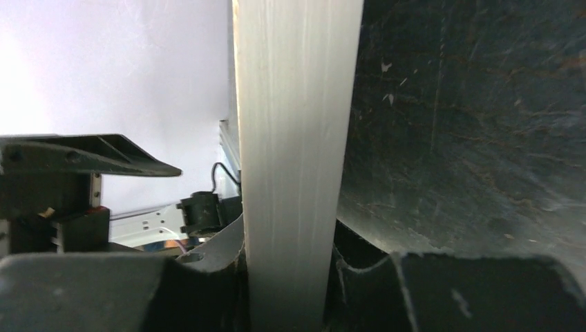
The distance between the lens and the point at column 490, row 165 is 17.1 cm.
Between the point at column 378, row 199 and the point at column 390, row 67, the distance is 11.3 cm.
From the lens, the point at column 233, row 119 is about 72.9 cm away.
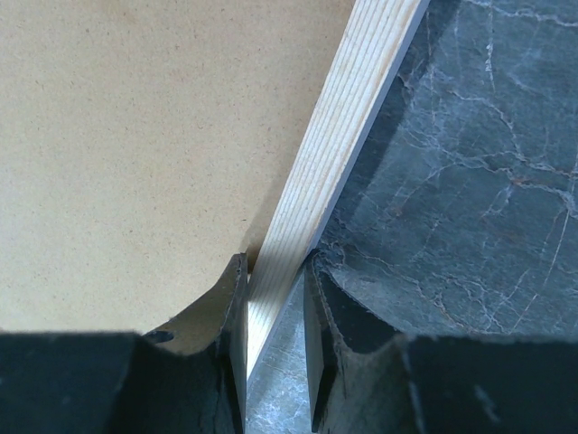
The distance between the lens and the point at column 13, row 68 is 16.0 cm.
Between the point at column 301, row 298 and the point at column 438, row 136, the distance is 8.3 cm.
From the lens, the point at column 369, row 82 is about 11.2 cm away.
